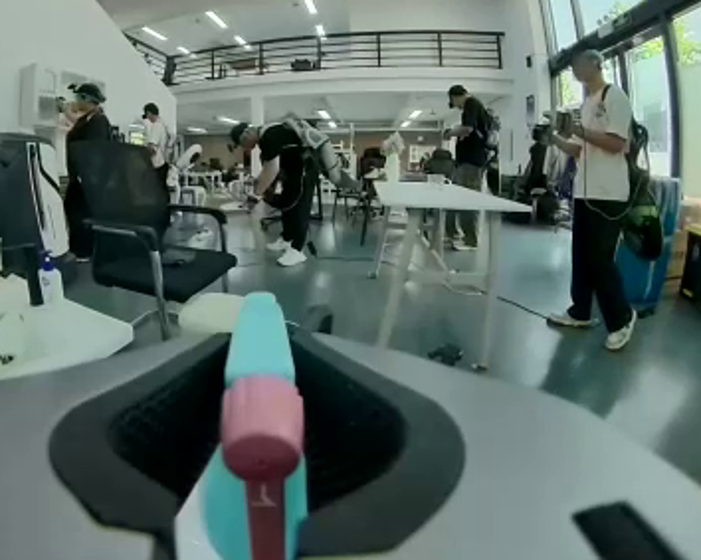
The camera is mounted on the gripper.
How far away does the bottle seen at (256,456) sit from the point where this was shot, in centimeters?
Approximately 6.5 centimeters.

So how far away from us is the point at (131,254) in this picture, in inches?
Maybe 41.7 inches.

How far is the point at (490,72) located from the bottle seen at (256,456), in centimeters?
About 626.0 centimeters.

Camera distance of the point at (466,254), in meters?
That's 2.989 meters.

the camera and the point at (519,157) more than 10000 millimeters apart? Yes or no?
No.

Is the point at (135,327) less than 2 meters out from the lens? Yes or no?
Yes.

